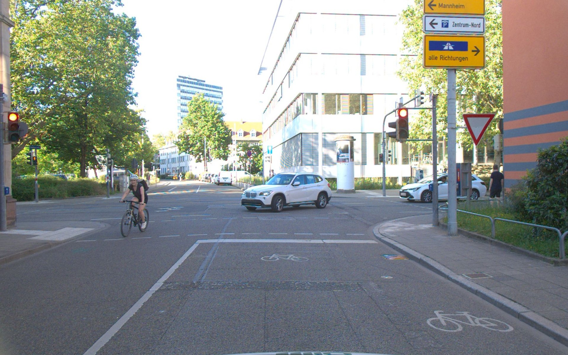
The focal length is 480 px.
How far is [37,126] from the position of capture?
31949mm

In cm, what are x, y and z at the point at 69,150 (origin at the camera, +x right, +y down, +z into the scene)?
(-1956, -209, 4255)

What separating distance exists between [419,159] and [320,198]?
28.9 m

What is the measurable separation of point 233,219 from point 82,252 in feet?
20.6

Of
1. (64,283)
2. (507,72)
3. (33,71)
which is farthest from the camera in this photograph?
(33,71)

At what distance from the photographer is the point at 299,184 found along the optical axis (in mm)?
19970

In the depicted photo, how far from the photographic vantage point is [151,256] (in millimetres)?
9408

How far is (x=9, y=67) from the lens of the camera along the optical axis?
47.5 feet

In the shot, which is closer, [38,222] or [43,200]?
[38,222]

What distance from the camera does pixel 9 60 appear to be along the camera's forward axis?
1448 centimetres

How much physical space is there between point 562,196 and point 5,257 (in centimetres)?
1065

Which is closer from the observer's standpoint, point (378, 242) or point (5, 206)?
point (378, 242)

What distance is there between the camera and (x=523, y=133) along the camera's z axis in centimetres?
1627

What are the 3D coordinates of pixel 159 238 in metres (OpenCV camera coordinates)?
(-3.25, 1.54, 12.04)

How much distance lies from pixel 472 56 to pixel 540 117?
18.7ft

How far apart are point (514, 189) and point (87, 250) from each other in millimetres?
10034

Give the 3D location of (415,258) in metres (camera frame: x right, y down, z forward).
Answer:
(2.47, 1.56, 9.30)

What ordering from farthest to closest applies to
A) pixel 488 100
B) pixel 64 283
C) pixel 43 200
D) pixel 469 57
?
pixel 488 100
pixel 43 200
pixel 469 57
pixel 64 283

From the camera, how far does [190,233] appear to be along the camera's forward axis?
12.8 metres

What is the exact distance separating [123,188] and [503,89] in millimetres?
35716

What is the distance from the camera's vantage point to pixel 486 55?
11220 millimetres

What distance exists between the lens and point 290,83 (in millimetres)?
55142

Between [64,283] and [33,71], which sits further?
[33,71]
